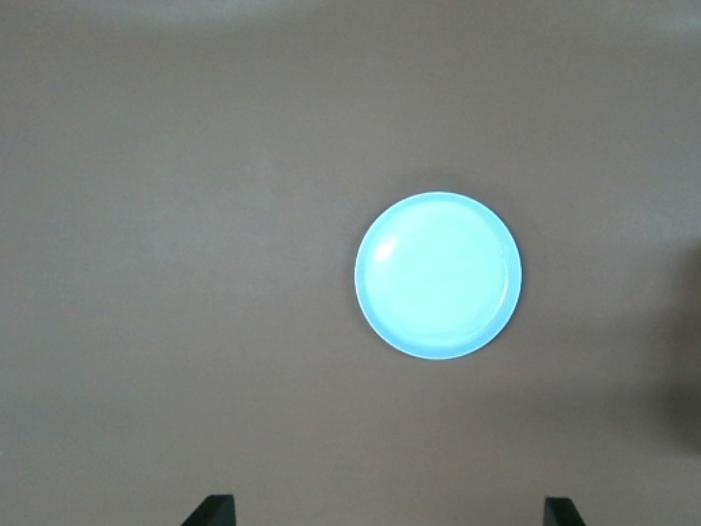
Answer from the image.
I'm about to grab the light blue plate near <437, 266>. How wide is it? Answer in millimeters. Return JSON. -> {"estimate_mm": 186}
